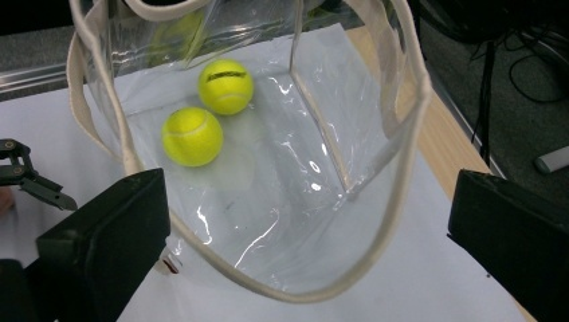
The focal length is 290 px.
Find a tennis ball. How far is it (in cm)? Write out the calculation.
Location: (192, 132)
Edge pixels: (161, 136), (222, 136)
Apparent span = 222 − 161 = 61 px
True span ≈ 6.3 cm
Depth = focal length × true span / apparent span = 290 × 6.3 / 61 = 30.0 cm
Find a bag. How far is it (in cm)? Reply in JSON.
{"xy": [285, 211], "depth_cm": 34.1}
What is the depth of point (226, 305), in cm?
29.7
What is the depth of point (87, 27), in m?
0.178
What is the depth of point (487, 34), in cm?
133.9
